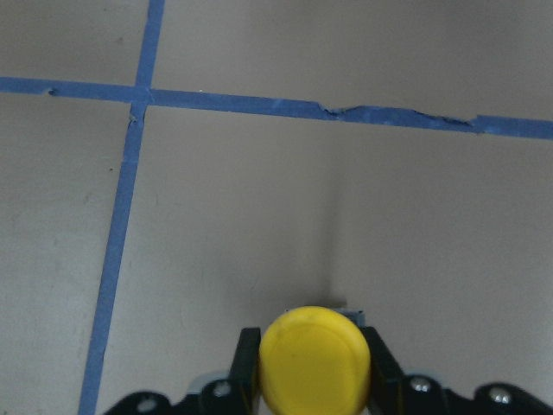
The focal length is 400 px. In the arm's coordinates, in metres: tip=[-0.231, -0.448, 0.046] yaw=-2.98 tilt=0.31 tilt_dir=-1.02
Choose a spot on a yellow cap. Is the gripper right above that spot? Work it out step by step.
Yellow cap: pixel (314, 352)
Going straight down, the gripper lands at: (307, 352)
Gap right in the picture ≈ 0.004 m
Gap up in the picture ≈ 0.005 m
Picture right, in the arm's axes = (cos(yaw), sin(yaw)) = (cos(-2.98), sin(-2.98)) = (-0.987, -0.161)
Picture up, in the arm's axes = (-sin(yaw), cos(yaw)) = (0.161, -0.987)
Move = gap right * picture right + gap up * picture up = 0.004 * (-0.987, -0.161) + 0.005 * (0.161, -0.987) = (-0.003, -0.006) m
New position = tip + move = (-0.231, -0.448) + (-0.003, -0.006) = (-0.234, -0.454) m
Distance to move = sqrt((-0.003)^2 + (-0.006)^2) = 0.007 m
Lined up (within 0.02 m)? 0.007 < 0.02, so yes
